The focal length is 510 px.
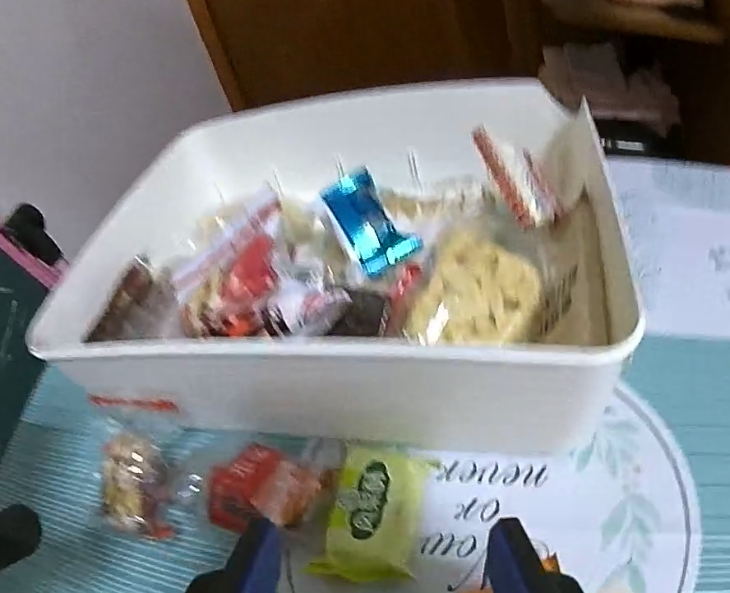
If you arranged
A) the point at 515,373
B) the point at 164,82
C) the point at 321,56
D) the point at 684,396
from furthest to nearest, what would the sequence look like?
the point at 321,56 → the point at 164,82 → the point at 684,396 → the point at 515,373

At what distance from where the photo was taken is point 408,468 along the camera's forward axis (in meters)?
0.214

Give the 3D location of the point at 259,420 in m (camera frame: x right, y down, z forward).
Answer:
(-0.054, 0.062, 0.248)

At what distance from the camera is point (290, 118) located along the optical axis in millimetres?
378

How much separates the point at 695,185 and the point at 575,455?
0.276 metres

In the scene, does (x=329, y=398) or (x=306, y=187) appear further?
(x=306, y=187)

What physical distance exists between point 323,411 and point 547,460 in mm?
108

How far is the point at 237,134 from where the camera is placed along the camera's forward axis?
1.296 ft

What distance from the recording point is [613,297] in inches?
7.68

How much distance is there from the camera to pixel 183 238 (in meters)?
0.391

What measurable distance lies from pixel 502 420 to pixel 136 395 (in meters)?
0.187

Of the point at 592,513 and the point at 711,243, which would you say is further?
the point at 711,243

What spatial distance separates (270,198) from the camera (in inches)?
9.81

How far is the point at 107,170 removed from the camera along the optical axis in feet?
3.404

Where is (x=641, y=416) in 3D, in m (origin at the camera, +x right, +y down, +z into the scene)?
(0.140, 0.055, 0.221)

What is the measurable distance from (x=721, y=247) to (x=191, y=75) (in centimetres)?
140.1

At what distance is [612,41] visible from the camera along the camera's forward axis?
1067 millimetres

